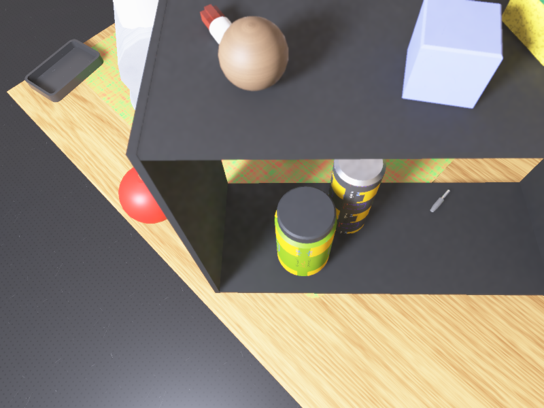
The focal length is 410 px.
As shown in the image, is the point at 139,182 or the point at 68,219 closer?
the point at 139,182

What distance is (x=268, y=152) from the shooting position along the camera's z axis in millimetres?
227

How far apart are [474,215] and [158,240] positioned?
414 millimetres

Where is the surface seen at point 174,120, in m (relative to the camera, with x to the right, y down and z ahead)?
(-0.057, -0.049, 0.239)

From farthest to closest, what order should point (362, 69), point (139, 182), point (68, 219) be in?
1. point (68, 219)
2. point (139, 182)
3. point (362, 69)

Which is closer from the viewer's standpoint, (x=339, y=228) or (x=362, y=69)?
(x=362, y=69)

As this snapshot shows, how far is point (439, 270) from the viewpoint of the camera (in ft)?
1.636

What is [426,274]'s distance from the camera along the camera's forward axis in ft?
1.632

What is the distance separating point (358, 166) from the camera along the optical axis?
414 millimetres

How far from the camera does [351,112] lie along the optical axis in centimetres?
23.7

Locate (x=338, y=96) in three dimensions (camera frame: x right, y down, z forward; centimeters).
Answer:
(4.0, -6.4, 24.3)

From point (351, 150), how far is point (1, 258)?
4.579ft

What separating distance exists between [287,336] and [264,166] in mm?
235

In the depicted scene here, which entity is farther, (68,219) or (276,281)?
(68,219)

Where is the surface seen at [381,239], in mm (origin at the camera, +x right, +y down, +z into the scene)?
(139, 45, 520)

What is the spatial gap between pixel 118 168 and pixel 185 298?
0.690 m

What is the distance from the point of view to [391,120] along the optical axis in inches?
9.18

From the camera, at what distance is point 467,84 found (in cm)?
21.9

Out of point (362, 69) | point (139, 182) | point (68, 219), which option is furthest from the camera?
point (68, 219)

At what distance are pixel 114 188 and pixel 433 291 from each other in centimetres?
44.4

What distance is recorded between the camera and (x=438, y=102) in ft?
0.772

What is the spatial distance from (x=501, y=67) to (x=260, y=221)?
1.134 ft

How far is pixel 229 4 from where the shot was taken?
0.283 m
